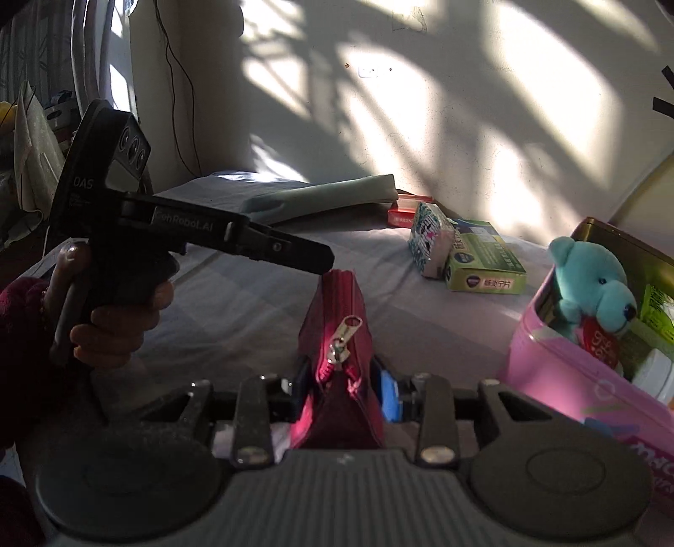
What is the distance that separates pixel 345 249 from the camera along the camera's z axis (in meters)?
0.354

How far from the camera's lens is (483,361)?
21.5 cm

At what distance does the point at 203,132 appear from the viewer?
2.252ft

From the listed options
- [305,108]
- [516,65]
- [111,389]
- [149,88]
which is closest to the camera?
[111,389]

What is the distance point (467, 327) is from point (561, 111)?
308 millimetres

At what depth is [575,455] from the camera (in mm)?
46

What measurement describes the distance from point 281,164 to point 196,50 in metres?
0.414

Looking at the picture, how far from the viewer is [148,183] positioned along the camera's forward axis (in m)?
0.687

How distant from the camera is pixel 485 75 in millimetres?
308

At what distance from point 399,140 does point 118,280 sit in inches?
16.63

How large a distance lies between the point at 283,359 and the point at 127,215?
0.147 metres

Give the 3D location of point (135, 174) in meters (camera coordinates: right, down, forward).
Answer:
(-0.153, -0.084, 0.179)

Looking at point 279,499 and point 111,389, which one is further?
point 111,389

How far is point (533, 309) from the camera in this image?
0.156 m

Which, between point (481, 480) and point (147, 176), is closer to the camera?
point (481, 480)

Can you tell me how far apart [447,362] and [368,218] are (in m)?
0.266

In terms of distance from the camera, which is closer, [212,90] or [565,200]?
[565,200]

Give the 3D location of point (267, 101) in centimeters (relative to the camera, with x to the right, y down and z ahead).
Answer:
(-15.6, -37.9, 53.2)

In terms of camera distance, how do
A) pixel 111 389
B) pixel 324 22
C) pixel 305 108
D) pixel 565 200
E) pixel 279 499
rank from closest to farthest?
pixel 279 499 → pixel 111 389 → pixel 565 200 → pixel 324 22 → pixel 305 108

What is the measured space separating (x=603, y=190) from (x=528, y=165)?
0.112 metres

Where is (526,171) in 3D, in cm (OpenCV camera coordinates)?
(24.4, -15.9, 34.9)

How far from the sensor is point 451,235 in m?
0.277

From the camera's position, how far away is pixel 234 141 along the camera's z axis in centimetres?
64.5
